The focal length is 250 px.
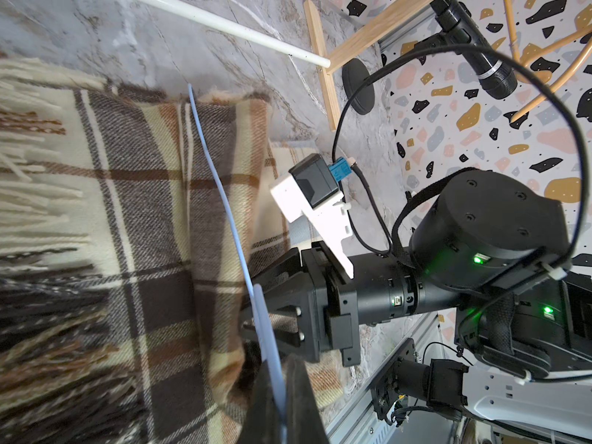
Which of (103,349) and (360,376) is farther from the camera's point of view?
(360,376)

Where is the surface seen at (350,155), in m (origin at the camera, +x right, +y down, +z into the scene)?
(0.109, -0.126, 0.520)

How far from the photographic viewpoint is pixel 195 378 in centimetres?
21.0

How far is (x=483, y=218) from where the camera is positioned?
0.15m

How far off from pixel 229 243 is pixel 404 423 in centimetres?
60.8

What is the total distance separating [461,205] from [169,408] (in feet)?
0.84

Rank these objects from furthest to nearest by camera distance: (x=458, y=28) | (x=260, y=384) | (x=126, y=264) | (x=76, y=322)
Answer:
1. (x=458, y=28)
2. (x=126, y=264)
3. (x=76, y=322)
4. (x=260, y=384)

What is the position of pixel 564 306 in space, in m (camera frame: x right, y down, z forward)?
(0.195, 0.057, 0.188)

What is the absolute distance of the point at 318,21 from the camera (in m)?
0.47

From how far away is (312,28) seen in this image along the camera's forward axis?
1.518 ft

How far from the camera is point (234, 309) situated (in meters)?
0.19

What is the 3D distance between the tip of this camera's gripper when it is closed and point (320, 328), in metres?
0.10

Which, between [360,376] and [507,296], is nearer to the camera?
[507,296]

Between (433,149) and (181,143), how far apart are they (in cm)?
69.1

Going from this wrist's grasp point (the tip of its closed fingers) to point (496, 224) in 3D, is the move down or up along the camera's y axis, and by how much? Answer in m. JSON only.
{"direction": "up", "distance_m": 0.052}

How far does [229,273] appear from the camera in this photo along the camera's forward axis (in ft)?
0.65

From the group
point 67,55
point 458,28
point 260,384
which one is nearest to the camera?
point 260,384

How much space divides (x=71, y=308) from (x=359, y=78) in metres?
0.59

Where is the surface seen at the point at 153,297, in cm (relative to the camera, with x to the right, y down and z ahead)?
(-11.5, 5.7, 19.4)

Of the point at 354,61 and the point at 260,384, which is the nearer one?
the point at 260,384

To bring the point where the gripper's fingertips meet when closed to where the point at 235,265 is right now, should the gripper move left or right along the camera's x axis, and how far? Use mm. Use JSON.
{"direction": "left", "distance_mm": 46}

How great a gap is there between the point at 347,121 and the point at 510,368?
45.2cm

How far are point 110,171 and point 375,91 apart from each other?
0.63m

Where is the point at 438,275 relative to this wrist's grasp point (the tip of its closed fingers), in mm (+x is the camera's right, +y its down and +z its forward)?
(106, -18, 89)

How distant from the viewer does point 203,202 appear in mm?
219

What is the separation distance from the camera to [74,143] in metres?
0.18

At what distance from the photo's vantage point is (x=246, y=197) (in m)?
0.22
